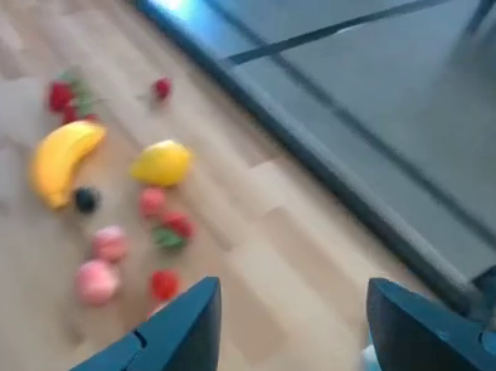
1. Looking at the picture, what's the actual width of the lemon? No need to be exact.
0.05 meters
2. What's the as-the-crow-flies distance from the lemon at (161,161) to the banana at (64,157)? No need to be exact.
0.09 meters
